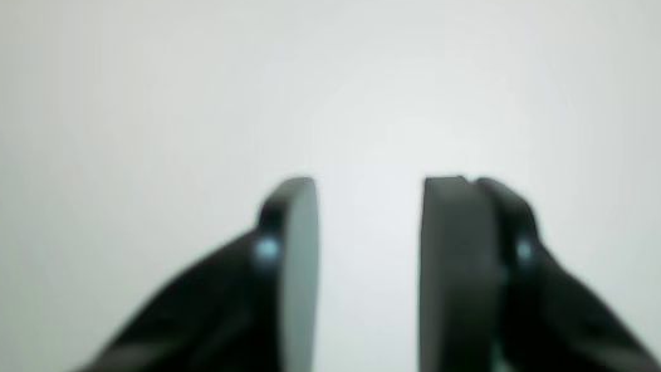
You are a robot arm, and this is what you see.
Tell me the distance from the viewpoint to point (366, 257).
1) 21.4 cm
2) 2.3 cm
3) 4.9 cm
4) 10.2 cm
1
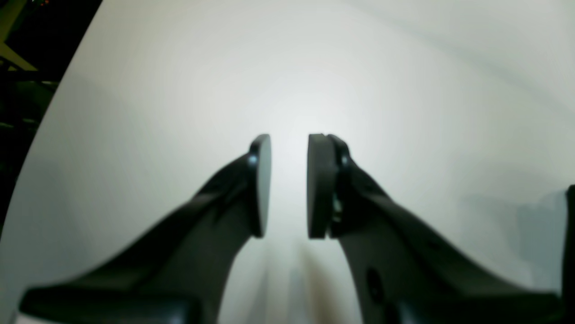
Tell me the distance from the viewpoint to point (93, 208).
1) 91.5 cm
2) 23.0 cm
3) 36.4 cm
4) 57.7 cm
2
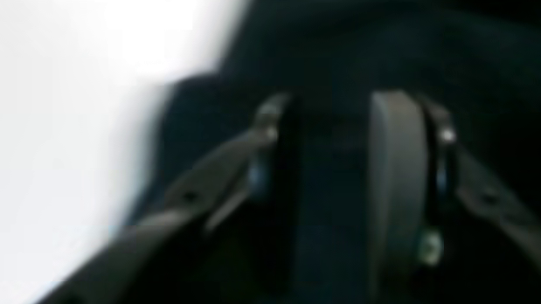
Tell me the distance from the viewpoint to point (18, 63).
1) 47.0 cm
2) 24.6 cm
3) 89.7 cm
2
